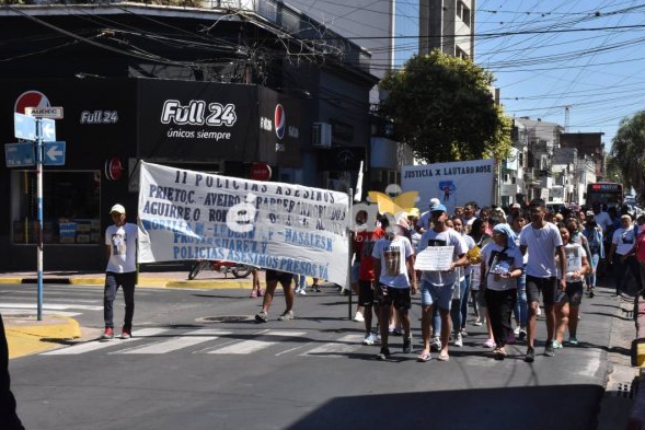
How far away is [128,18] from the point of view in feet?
83.8

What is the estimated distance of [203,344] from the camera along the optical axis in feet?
39.1

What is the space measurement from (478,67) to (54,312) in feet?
96.2

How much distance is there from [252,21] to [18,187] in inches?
337

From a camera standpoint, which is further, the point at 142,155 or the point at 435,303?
the point at 142,155

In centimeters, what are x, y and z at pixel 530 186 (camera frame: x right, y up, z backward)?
(1841, 252, -7742)

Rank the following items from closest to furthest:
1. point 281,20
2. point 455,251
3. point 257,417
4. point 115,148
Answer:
point 257,417, point 455,251, point 115,148, point 281,20

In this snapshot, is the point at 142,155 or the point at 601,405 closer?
the point at 601,405

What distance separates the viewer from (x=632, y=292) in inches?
834

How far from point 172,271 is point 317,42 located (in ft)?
38.2

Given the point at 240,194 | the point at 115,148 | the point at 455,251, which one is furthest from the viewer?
the point at 115,148

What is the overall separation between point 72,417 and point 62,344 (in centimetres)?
499

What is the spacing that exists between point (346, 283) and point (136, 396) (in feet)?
18.6

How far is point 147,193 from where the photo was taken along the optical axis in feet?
41.3

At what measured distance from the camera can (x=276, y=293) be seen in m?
19.6

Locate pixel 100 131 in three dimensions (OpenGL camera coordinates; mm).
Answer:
(-6256, 2342, -24625)

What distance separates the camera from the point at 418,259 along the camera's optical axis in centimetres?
1060

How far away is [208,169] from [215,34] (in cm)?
409

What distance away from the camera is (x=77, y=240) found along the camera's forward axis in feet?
83.7

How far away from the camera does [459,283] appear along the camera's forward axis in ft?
40.0

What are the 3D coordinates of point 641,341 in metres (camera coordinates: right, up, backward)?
(4.32, -1.72, -11.86)

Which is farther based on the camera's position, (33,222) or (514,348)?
(33,222)

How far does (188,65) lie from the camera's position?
2587 cm
